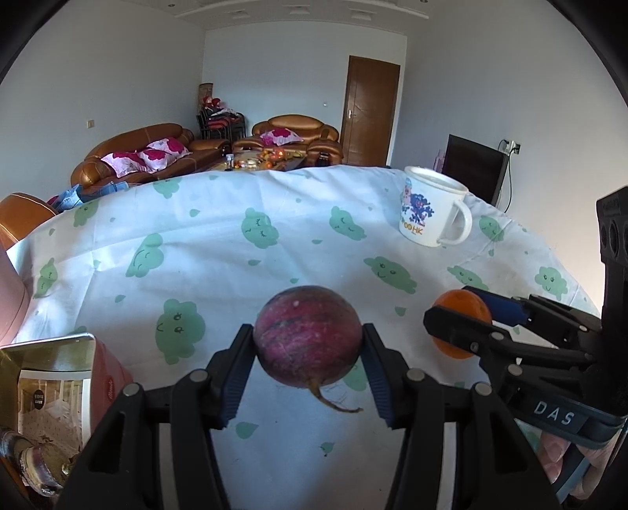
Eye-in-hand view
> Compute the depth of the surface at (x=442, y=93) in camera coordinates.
1.78 m.
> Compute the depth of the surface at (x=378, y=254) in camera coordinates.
0.28 m.
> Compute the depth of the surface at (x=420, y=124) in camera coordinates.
2.47 m.
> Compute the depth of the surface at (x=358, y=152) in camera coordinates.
3.79 m.
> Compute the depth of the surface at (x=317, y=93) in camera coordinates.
3.21 m.
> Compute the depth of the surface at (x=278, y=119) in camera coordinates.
3.22 m.
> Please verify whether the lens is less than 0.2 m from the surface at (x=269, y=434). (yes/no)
Yes.
